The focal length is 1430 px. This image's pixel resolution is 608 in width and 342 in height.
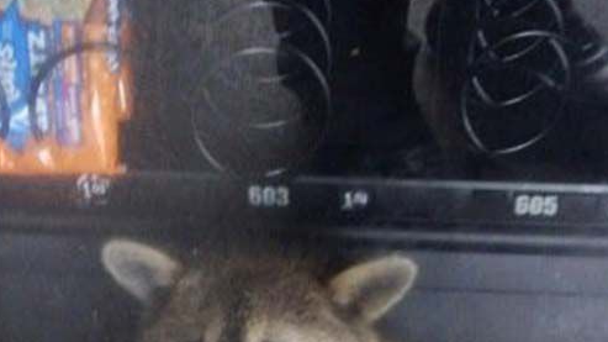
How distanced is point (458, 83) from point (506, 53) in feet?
0.08

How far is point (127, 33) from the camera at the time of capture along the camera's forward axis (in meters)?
0.64

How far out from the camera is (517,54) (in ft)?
2.13

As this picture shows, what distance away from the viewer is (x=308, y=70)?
0.65 metres

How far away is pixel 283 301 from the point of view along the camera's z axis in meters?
0.69

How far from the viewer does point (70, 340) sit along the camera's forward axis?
0.71 meters

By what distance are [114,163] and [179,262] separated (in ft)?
0.18

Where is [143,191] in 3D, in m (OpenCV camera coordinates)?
(-0.07, 0.01, 0.66)

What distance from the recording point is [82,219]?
68 cm

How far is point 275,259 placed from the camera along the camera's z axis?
2.21ft

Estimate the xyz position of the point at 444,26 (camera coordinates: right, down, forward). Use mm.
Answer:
(62, -63, 635)

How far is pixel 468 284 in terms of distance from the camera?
69 centimetres

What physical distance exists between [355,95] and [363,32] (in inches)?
1.2

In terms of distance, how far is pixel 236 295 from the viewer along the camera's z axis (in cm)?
69

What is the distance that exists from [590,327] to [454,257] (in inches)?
3.2

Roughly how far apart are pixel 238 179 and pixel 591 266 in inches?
6.8

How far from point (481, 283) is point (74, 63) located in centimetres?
22

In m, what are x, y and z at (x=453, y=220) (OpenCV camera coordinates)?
(0.07, 0.02, 0.67)
